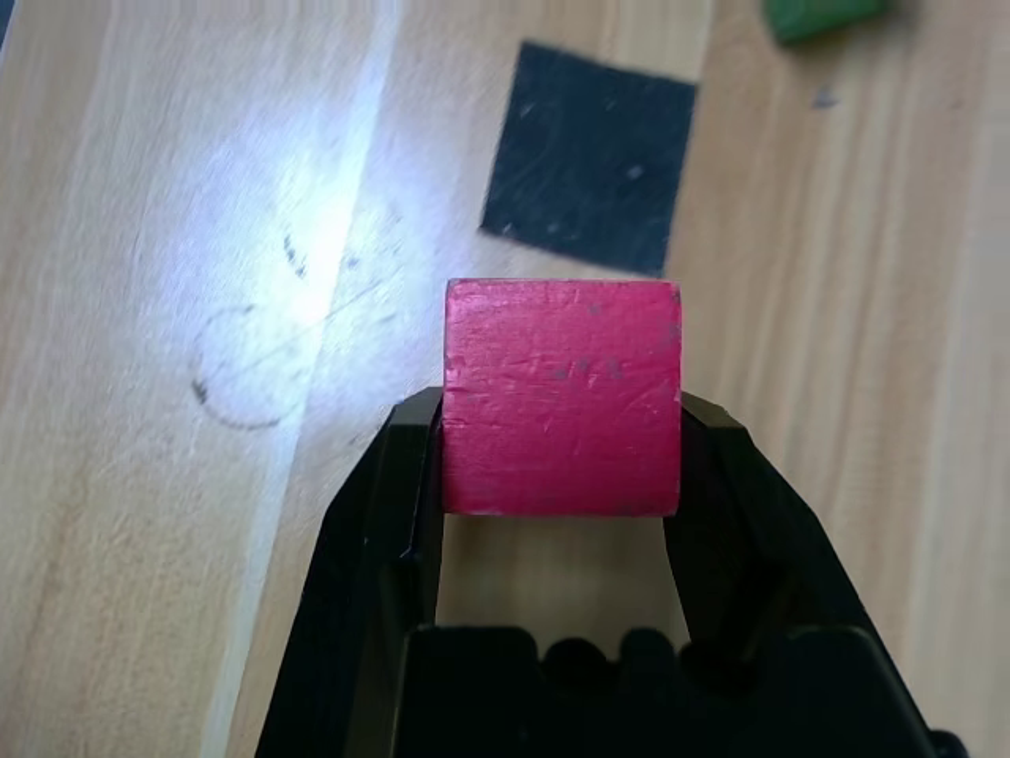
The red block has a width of 41 millimetres.
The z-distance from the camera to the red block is 109 millimetres.
